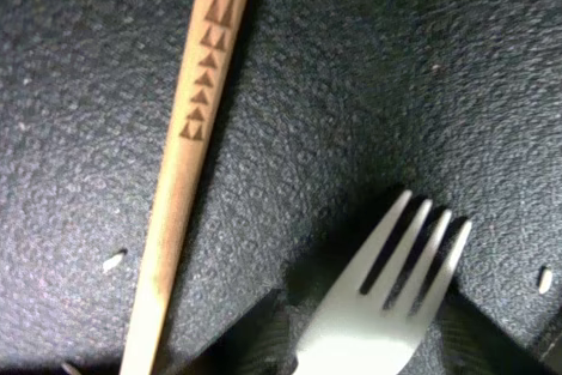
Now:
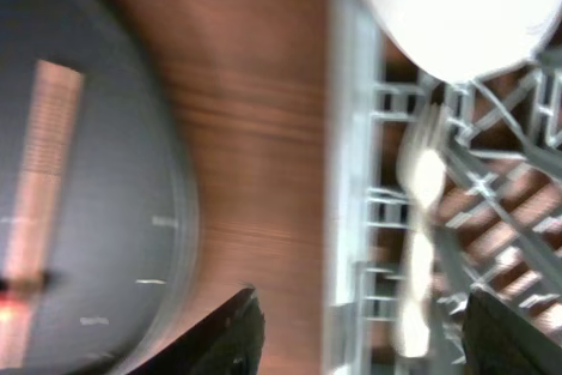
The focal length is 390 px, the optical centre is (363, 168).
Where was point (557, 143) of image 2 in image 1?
out of view
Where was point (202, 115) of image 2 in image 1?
out of view
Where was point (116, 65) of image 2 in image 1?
out of view
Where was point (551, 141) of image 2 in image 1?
out of view
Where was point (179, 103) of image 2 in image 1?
out of view
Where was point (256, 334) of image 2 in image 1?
on the gripper
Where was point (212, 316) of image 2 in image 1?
on the gripper
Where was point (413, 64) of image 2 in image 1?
out of view
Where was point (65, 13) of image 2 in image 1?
out of view
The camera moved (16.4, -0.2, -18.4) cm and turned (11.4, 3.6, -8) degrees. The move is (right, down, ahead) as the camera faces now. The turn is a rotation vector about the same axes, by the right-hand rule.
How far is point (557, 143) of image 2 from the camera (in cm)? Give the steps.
In image 1: out of view, so can't triangulate
Estimated depth: about 22.7 cm
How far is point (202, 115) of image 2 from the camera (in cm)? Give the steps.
In image 1: out of view, so can't triangulate
Estimated depth: about 25.1 cm
